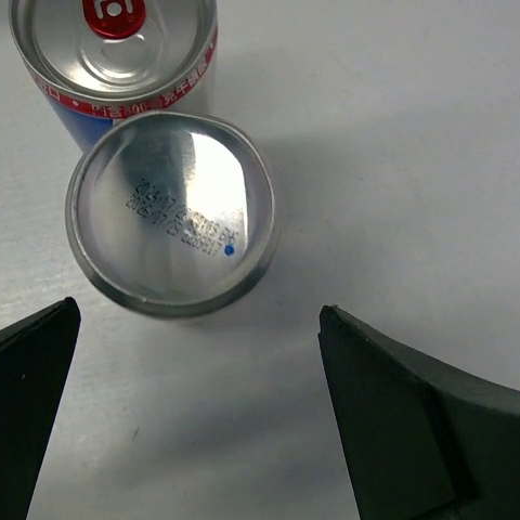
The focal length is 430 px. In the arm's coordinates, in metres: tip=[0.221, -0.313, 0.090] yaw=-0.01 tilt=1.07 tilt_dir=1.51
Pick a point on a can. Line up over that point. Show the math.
Can: at (108, 62)
Where the gripper would land: (197, 313)
Gap right in the image ≈ -0.026 m
Gap up in the image ≈ 0.058 m
Image right, in the arm's axes = (cos(yaw), sin(yaw)) = (cos(-0.01), sin(-0.01)) = (1.000, -0.010)
Image up, in the arm's axes = (-sin(yaw), cos(yaw)) = (0.010, 1.000)
Move = gap right × image right + gap up × image up = -0.026 × (1.000, -0.010) + 0.058 × (0.010, 1.000) = (-0.025, 0.058) m
Target = tip + move = (0.221, -0.313) + (-0.025, 0.058) = (0.196, -0.255) m
Distance to move = √((-0.025)² + 0.058²) = 0.063 m
Lined up before moving (within 0.02 m)? 0.063 ≥ 0.02, so no
